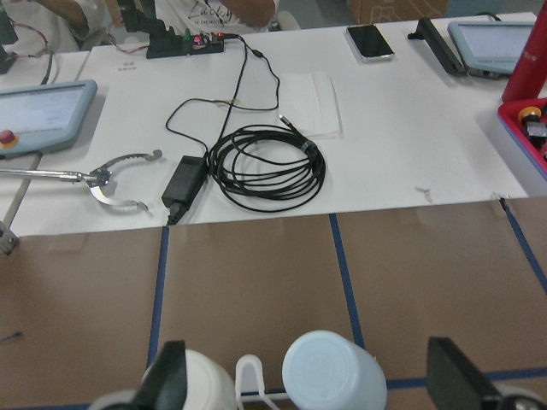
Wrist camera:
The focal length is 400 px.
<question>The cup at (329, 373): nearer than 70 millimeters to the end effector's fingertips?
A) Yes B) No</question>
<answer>B</answer>
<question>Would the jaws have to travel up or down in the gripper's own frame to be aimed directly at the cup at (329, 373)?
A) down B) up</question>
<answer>A</answer>
